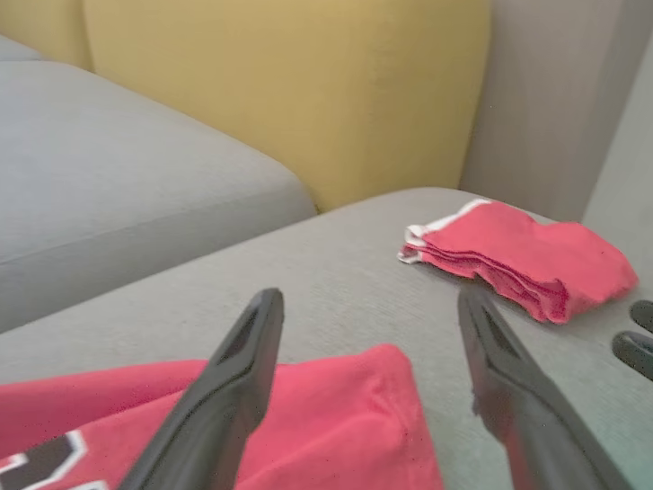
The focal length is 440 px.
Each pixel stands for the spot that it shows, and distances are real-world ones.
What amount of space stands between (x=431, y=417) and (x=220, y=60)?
0.761 m

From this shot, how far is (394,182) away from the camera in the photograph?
2.466 feet

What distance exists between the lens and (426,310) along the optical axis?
328 mm

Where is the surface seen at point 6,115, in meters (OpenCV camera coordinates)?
(-0.553, -0.224, 0.809)

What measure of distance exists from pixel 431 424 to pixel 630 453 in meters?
0.114

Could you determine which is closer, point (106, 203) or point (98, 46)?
point (106, 203)

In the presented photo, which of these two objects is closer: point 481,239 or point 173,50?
point 481,239

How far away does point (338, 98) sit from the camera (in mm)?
659

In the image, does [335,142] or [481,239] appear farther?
[335,142]

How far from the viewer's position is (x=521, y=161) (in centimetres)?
77.3

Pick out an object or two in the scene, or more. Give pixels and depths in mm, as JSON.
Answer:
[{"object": "red cloth", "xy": [349, 446], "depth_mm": 191}]

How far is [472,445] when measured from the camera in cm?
22.6

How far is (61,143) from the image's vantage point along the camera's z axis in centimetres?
67.8

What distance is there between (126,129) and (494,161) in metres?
0.656

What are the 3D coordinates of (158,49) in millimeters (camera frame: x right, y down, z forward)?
(-350, -411, 971)

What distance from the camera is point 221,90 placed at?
0.846 metres

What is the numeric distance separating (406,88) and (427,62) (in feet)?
0.195

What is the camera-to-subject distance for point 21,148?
65.4 centimetres
